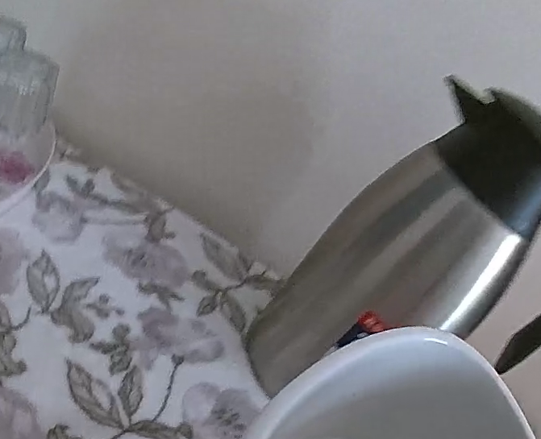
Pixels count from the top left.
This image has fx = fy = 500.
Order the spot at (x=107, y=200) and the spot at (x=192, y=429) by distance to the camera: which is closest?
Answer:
spot at (x=192, y=429)
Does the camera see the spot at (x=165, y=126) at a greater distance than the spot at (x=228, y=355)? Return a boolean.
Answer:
True
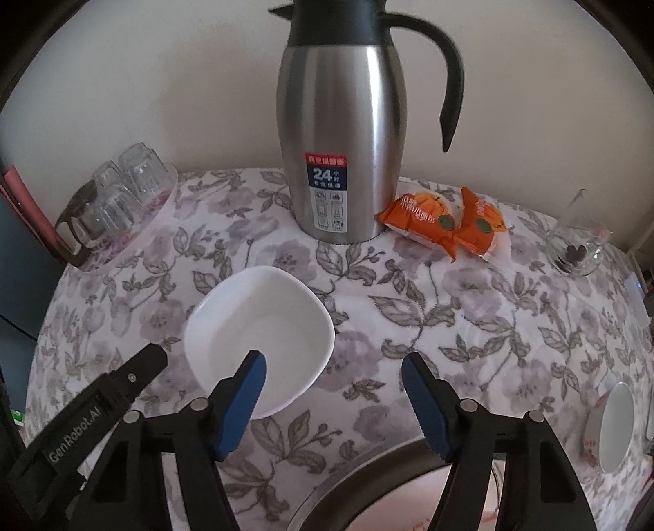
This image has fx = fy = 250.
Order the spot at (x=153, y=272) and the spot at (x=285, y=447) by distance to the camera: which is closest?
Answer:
spot at (x=285, y=447)
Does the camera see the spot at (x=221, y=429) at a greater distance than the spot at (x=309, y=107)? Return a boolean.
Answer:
False
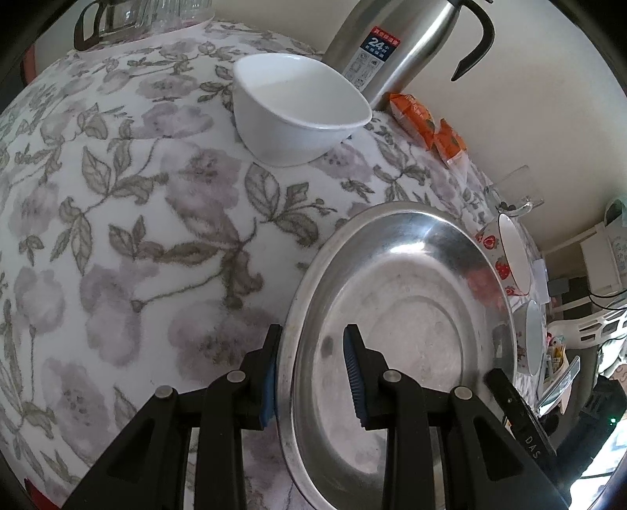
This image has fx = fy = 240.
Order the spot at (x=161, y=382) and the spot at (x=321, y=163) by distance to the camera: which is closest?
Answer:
spot at (x=161, y=382)
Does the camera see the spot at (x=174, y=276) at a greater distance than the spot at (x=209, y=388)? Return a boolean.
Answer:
True
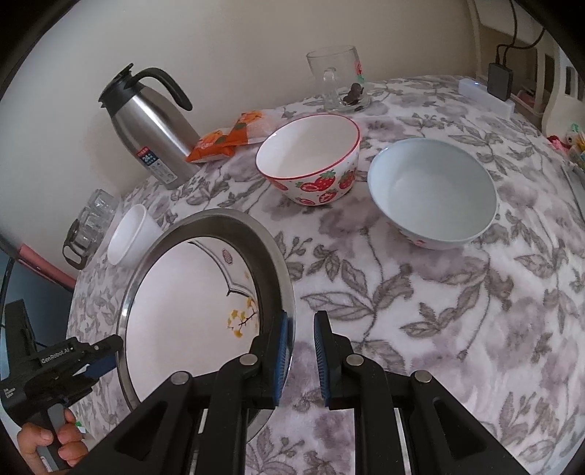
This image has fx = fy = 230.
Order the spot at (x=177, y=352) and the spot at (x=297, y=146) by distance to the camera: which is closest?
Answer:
spot at (x=177, y=352)
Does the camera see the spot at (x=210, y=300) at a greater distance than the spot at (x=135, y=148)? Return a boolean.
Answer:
False
